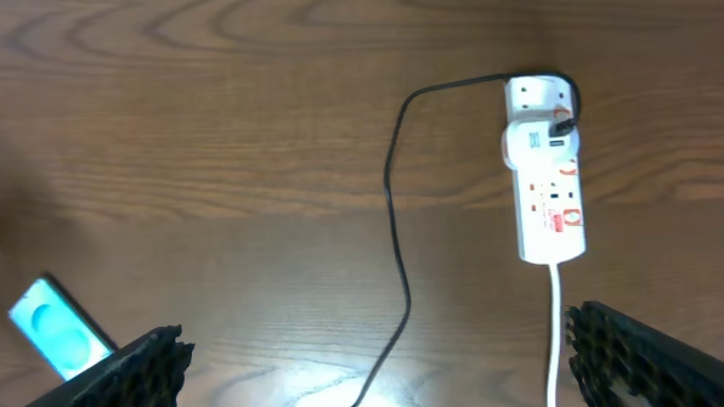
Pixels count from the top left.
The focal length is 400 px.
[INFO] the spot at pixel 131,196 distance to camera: 49 cm.
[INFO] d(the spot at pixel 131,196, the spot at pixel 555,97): 51 cm.
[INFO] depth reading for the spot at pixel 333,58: 48 cm.
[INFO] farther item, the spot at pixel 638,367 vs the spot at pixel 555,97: The spot at pixel 555,97.
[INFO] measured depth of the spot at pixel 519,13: 46 cm.
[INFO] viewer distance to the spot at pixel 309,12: 49 cm.
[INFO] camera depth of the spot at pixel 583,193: 44 cm.
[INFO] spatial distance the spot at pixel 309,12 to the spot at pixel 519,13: 25 cm.
